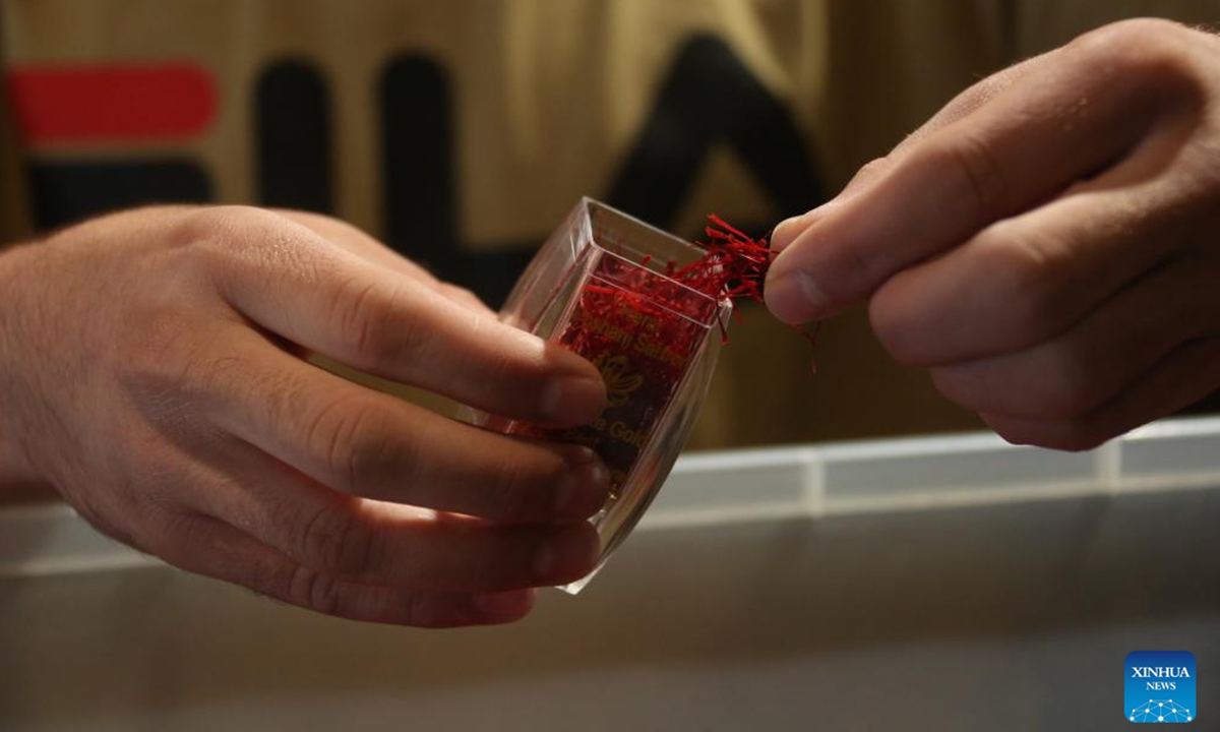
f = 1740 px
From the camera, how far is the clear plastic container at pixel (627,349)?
0.320 metres

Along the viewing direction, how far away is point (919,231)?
0.289 metres

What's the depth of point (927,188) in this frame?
0.286 metres

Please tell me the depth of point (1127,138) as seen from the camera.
0.292 metres

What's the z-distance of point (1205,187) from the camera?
0.287 metres

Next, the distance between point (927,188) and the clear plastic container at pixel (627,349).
0.065 metres

